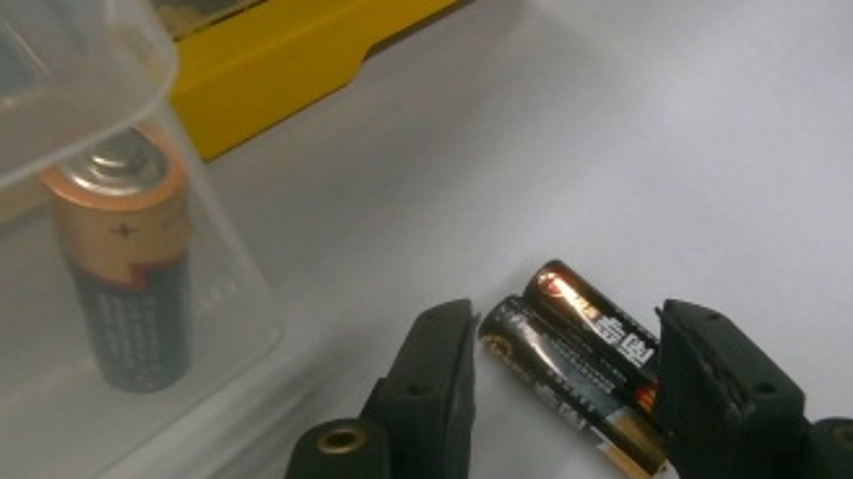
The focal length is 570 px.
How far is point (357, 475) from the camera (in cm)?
6.2
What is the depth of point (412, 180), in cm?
15.7
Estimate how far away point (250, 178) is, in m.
0.152
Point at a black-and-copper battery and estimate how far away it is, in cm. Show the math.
Location: (570, 383)
Endpoints: (489, 313), (661, 464)
Span in pixels = sqrt((661 - 489)**2 + (464 - 313)**2) = 229 px
Actual span ~ 4.8 cm
Depth = focal length * actual span / span in pixels = 570 * 4.8 / 229 = 11.9 cm
